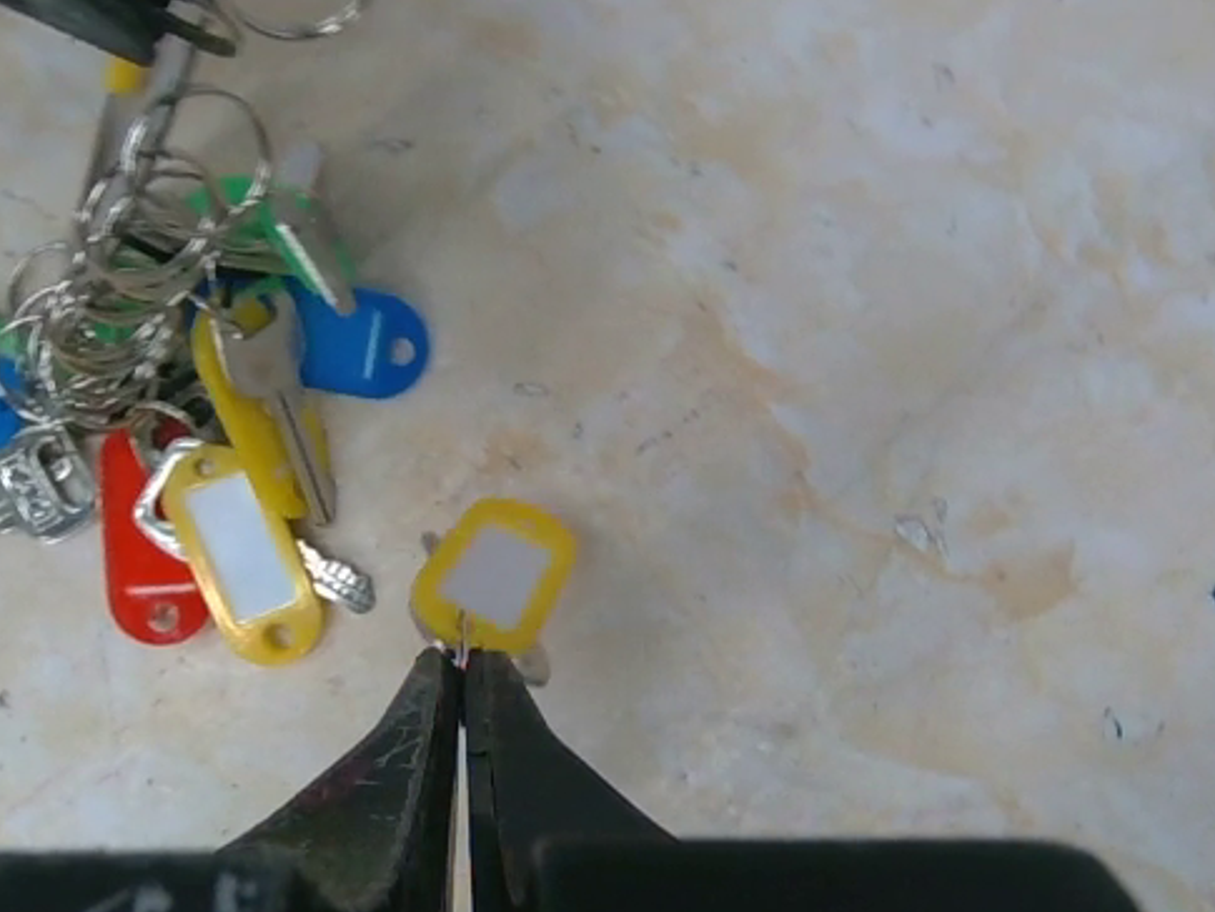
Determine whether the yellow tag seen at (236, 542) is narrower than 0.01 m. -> No
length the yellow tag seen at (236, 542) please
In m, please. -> Around 0.048 m
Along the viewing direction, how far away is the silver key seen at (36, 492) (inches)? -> Around 8.4 in
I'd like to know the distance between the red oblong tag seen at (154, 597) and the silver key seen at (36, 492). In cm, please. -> Around 3.8 cm
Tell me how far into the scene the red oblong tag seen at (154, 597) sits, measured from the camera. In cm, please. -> Around 20.6 cm
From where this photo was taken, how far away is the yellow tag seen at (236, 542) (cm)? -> Around 20.4 cm
